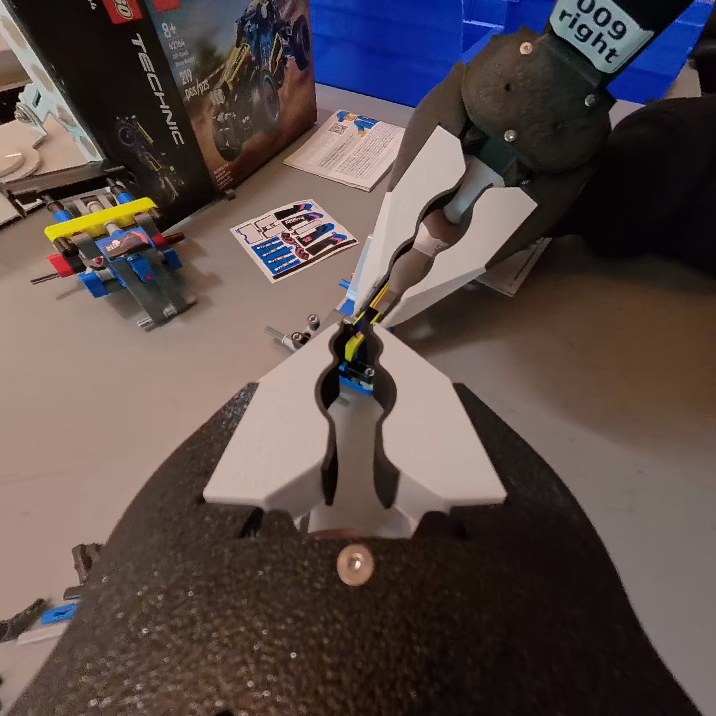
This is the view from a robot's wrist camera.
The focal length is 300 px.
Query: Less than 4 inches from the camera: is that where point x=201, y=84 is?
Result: No.
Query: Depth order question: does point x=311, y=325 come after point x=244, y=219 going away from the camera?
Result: No.
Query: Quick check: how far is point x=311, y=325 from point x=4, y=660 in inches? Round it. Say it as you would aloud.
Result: Eight inches.
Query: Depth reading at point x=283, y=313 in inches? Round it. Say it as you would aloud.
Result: Eight inches.
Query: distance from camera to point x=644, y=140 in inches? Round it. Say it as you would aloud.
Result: Eight inches.
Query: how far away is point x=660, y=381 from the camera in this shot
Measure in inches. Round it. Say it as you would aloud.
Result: Eight inches.
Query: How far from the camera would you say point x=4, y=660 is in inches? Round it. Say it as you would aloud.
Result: Five inches.
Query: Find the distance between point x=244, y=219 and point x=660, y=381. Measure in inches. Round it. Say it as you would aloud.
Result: Thirteen inches.
